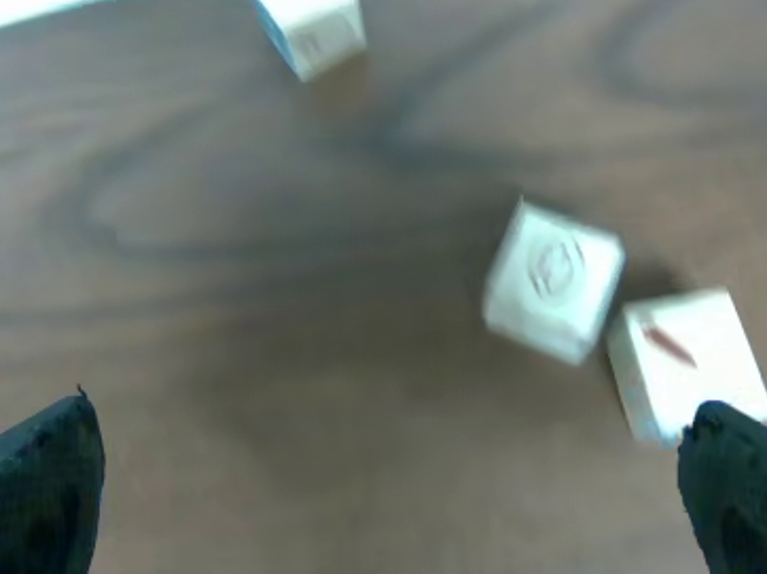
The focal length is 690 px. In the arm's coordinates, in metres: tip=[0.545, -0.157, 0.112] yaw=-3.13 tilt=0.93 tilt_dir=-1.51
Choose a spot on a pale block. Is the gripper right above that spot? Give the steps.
Pale block: pixel (681, 359)
Spot straight below the gripper: (411, 495)
Error right in the picture: about 0.072 m
Error up in the picture: about 0.031 m
Picture right, in the arm's axes = (cos(yaw), sin(yaw)) = (cos(-3.13), sin(-3.13)) = (-1.000, -0.012)
Picture up, in the arm's axes = (-sin(yaw), cos(yaw)) = (0.012, -1.000)
Move = error right * picture right + error up * picture up = 0.072 * (-1.000, -0.012) + 0.031 * (0.012, -1.000) = (-0.072, -0.032) m
New position = tip + move = (0.545, -0.157) + (-0.072, -0.032) = (0.473, -0.189) m
Distance to move = sqrt((-0.072)^2 + (-0.032)^2) = 0.079 m
Lined up (within 0.02 m)? 0.079 >= 0.02, so no
